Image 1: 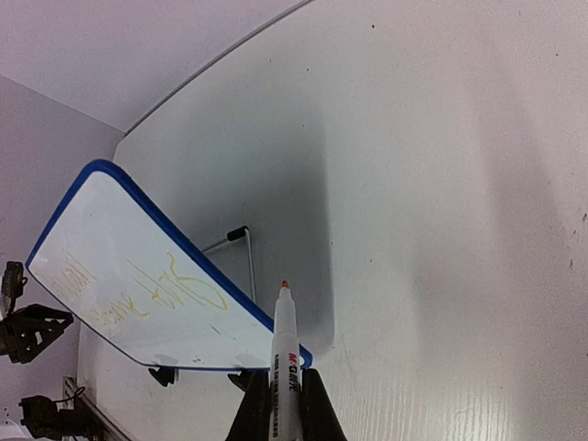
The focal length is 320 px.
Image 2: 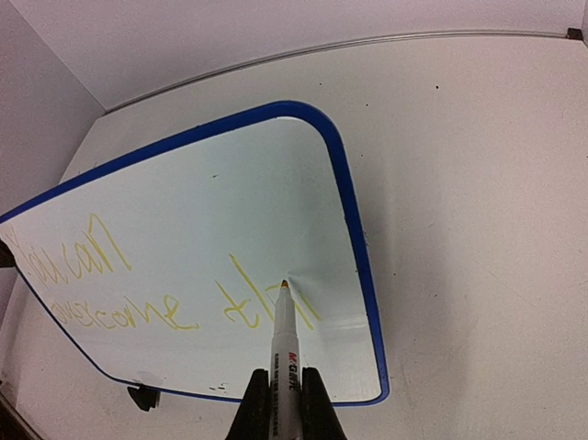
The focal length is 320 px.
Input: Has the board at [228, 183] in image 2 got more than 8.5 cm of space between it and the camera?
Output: yes
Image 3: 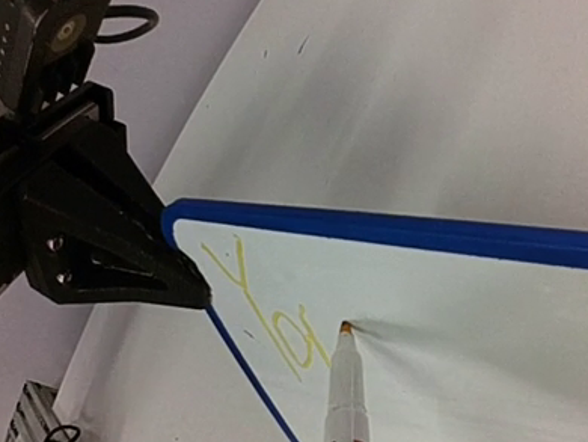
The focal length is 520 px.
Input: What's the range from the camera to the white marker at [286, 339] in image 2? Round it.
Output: 11 cm
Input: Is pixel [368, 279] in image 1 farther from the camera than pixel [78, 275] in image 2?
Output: yes
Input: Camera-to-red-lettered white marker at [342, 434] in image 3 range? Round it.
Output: 10 cm
